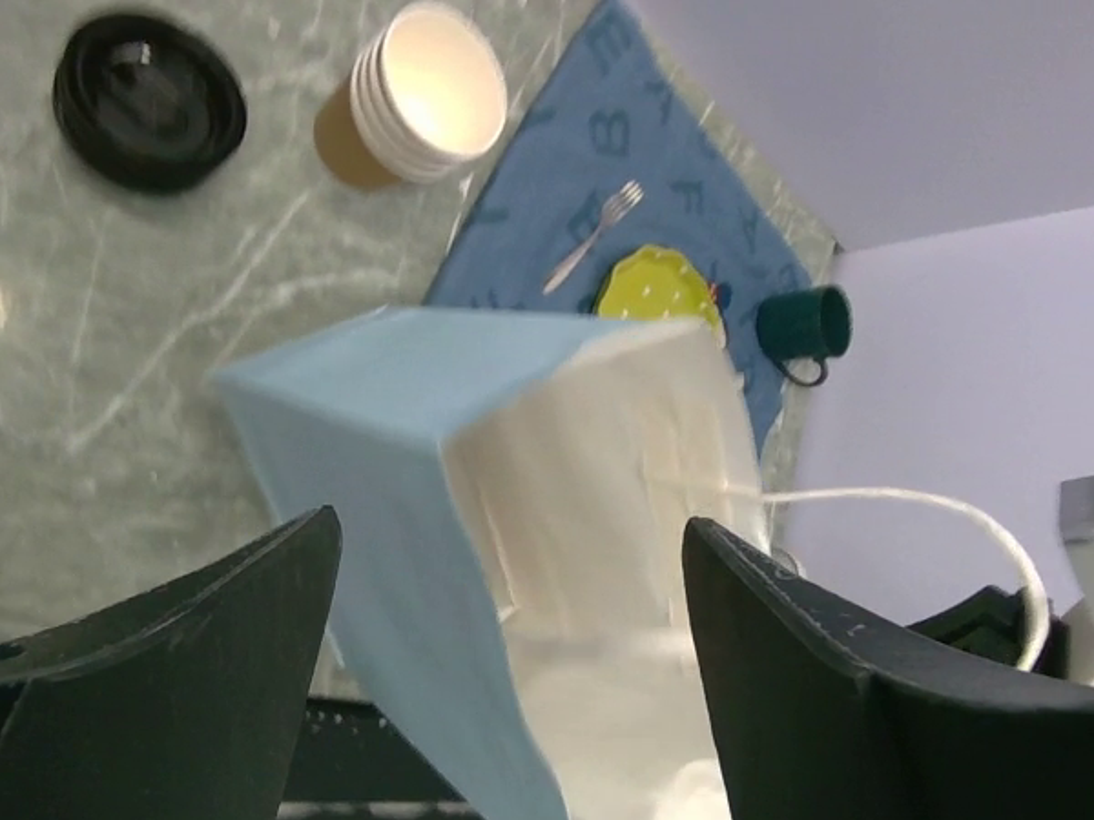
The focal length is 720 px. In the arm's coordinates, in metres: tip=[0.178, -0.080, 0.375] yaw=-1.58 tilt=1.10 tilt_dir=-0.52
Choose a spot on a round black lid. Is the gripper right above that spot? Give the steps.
Round black lid: pixel (148, 101)
Going straight down, the gripper lands at: (94, 470)
Offset right in the image ≈ 0.012 m
Offset up in the image ≈ 0.207 m
Image right, in the arm's axes = (cos(yaw), sin(yaw)) = (cos(-1.58), sin(-1.58)) = (-0.009, -1.000)
Image up, in the arm's axes = (-sin(yaw), cos(yaw)) = (1.000, -0.009)
Move = offset right × image right + offset up × image up = 0.012 × (-0.009, -1.000) + 0.207 × (1.000, -0.009) = (0.207, -0.014) m
Target = tip + move = (0.178, -0.080) + (0.207, -0.014) = (0.385, -0.094) m
Distance to move = √(0.207² + (-0.014)²) = 0.207 m
Lined up (within 0.02 m)? 0.207 ≥ 0.02, so no
